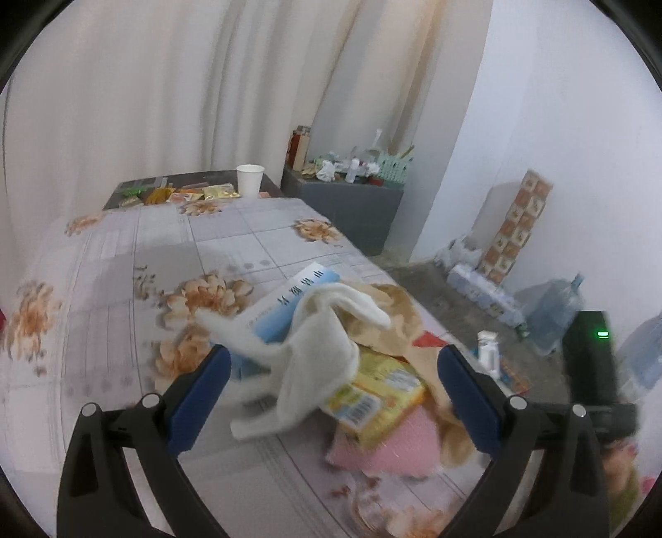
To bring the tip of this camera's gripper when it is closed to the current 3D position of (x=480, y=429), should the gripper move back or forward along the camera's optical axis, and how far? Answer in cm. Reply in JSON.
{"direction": "back", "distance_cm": 6.9}

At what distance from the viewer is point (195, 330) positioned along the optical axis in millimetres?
233

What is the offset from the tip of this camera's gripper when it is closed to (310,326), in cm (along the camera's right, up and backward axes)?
(-1.3, 0.3, -3.9)

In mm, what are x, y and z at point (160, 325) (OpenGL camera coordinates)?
(-179, -49, -223)

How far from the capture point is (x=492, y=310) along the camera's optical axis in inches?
47.32

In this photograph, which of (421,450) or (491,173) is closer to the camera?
(421,450)

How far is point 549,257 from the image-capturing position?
110.4 cm

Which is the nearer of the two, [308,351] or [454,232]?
[308,351]

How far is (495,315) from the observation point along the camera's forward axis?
3.936 feet

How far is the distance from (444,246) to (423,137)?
69.8 centimetres

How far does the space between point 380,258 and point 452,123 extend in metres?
0.825

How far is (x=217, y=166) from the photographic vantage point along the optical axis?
826 millimetres

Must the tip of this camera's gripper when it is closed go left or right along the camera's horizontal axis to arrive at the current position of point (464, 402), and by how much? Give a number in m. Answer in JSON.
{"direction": "right", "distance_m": 0.048}

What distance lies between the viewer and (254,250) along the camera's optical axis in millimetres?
363

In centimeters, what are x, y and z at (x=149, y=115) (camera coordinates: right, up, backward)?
(-60.8, 54.9, -56.4)

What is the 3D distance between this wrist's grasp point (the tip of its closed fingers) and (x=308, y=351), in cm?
3.8

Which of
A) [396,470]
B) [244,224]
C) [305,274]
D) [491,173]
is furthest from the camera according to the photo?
[491,173]

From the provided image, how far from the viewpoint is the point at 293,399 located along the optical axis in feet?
0.515

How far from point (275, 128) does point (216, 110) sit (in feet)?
0.792

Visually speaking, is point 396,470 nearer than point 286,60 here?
Yes

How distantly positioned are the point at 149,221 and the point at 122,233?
0.194 feet

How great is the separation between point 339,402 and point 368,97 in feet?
4.340

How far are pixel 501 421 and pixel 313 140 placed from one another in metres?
1.250

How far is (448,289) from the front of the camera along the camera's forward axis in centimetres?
130.3

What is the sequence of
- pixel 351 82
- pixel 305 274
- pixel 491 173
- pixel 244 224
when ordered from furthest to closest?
pixel 491 173 > pixel 351 82 > pixel 244 224 > pixel 305 274

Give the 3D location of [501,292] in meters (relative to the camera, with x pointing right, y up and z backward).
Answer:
(0.984, -0.081, -1.240)

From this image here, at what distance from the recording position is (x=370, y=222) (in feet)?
3.881
